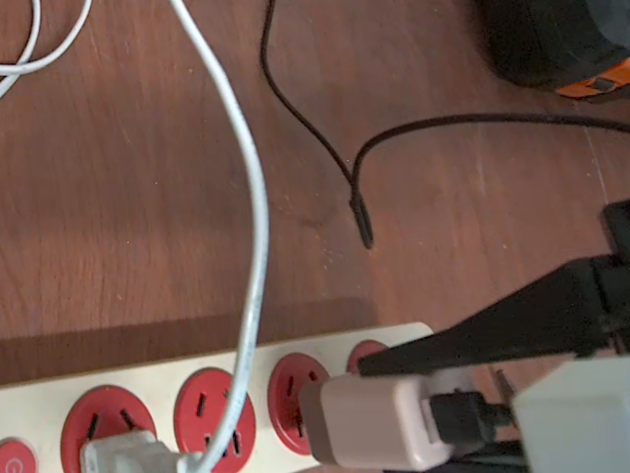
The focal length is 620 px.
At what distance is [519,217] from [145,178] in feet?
0.924

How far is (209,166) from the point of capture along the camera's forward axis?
0.293 metres

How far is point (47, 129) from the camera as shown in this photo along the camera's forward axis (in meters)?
0.236

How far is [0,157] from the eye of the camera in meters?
0.219

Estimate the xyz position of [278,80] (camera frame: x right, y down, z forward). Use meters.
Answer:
(-0.020, -0.078, 0.338)

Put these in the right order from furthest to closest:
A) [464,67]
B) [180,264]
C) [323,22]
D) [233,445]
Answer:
[464,67], [323,22], [180,264], [233,445]

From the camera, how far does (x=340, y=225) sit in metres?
0.348

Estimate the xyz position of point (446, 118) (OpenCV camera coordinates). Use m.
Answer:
(0.075, -0.071, 0.430)

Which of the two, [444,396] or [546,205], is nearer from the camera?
[444,396]

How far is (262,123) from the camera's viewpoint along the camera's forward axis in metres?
0.323

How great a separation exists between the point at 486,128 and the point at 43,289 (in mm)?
331

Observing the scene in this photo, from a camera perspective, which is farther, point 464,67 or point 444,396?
point 464,67

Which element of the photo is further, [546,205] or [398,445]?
[546,205]

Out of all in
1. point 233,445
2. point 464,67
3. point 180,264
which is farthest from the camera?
point 464,67

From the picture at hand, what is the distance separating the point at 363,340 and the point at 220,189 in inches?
3.44

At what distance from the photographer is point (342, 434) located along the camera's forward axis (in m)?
0.250

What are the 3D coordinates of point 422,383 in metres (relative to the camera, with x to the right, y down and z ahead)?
(0.033, 0.047, 0.250)

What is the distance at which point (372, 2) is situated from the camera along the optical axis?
41.2 centimetres

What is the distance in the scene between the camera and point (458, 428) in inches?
9.53

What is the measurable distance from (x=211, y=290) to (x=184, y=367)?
0.053m

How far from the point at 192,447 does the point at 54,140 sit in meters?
0.122

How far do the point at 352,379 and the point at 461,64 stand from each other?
10.85 inches

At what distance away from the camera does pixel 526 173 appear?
19.12 inches
